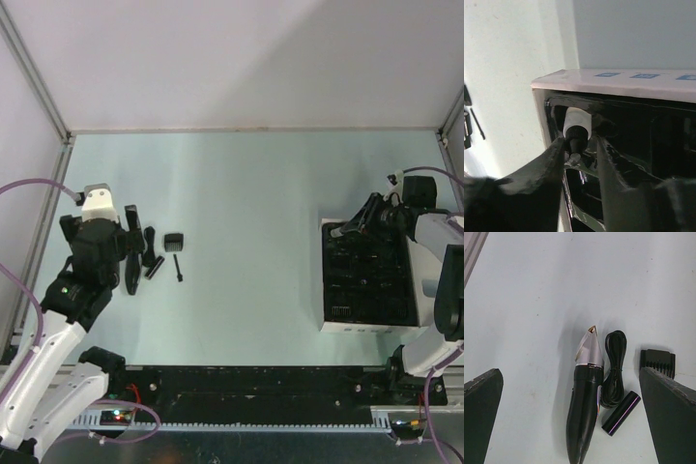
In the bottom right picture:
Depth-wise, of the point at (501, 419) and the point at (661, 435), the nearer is the point at (661, 435).
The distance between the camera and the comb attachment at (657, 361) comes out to 13.6 inches.
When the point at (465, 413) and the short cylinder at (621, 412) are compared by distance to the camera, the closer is the point at (465, 413).
